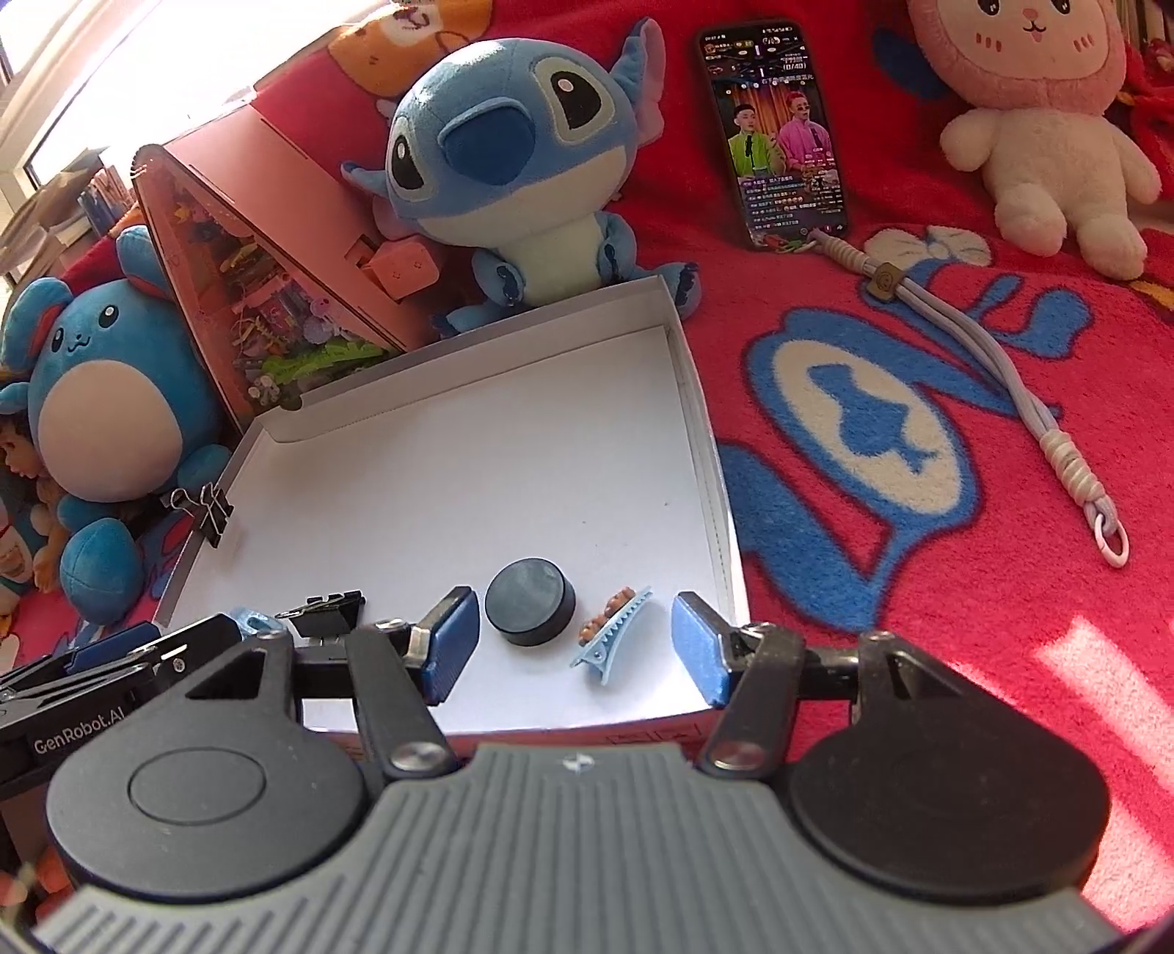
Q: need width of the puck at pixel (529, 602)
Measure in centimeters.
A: 3.2 centimeters
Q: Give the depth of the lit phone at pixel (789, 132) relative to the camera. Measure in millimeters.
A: 295 millimeters
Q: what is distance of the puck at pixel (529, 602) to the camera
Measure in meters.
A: 0.196 meters
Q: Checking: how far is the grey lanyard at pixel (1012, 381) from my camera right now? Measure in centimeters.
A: 18.0 centimeters
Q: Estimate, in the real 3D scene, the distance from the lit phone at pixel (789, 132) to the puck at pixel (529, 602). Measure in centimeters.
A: 32.9 centimeters
